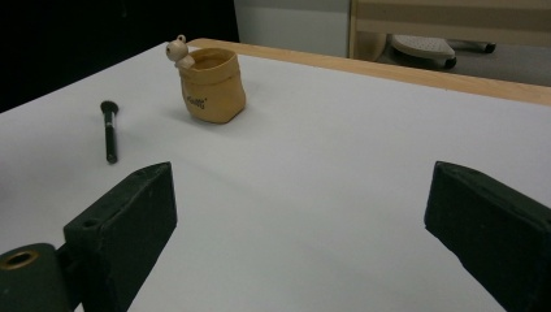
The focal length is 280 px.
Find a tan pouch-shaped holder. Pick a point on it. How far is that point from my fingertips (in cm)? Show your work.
Where the fingertips would meet: pixel (297, 172), depth ≈ 11.2 cm
Tan pouch-shaped holder: pixel (211, 87), depth ≈ 34.0 cm
Forward = object depth − fingertip depth = 34.0 − 11.2 = 22.8 cm
Right of the fingertips ≈ -8.6 cm
Down from the fingertips ≈ -8.8 cm
Straight-line distance = √(forward² + right² + down²) = √(22.8² + (-8.6)² + (-8.8)²) = 25.9 cm
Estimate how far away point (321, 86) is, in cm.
42.1
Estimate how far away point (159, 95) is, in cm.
46.0
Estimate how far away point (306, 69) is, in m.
0.471
